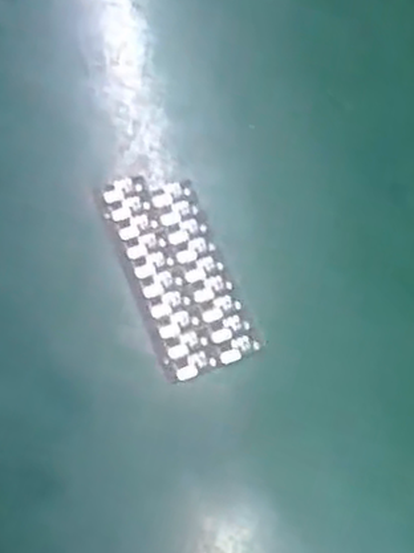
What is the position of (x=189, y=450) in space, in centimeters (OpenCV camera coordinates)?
(-0.7, 7.1, 35.9)

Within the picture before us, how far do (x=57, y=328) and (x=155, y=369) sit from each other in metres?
0.045

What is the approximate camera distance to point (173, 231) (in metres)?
0.398

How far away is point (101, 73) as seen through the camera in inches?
16.86

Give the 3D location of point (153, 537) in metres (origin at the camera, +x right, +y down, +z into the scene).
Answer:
(-0.021, 0.102, 0.344)

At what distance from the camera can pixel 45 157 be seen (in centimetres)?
40.9

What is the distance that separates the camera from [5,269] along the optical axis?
38.7cm

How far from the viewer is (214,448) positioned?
361 mm

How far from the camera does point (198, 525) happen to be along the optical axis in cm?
34.7

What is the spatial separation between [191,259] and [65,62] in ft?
0.385

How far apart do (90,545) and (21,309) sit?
0.104 meters

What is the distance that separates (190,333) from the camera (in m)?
0.380

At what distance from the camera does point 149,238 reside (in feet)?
1.302

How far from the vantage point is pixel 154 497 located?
13.77 inches

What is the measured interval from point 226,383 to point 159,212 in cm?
8.5

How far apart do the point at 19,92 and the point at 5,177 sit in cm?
4.5

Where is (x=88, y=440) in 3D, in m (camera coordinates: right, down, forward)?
(-0.048, 0.067, 0.357)

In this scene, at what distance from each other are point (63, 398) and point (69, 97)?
0.480 feet
